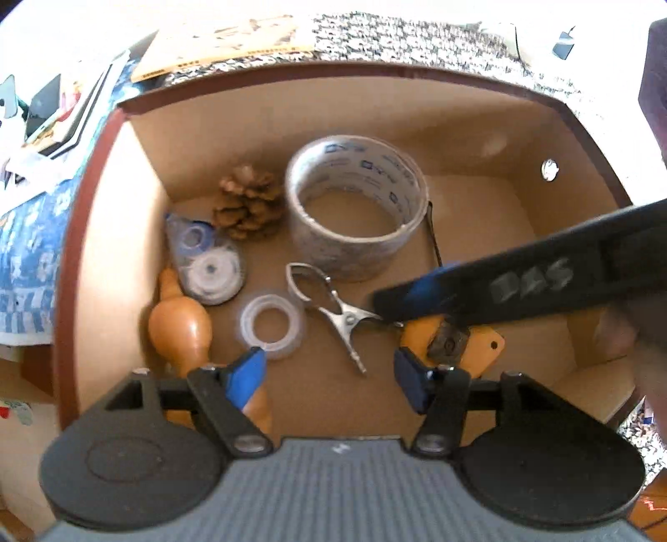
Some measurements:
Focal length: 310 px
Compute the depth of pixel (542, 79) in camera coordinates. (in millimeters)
Somewhere near 388 mm.

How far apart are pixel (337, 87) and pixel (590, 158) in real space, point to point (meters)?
I'd say 0.193 m.

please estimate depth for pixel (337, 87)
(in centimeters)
Somewhere near 15.9 cm.

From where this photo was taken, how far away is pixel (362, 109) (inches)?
Pixel (362, 109) sits about 7.0 in away.

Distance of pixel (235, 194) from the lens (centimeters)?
Estimated at 18.4 cm.

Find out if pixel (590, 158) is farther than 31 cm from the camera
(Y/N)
N.

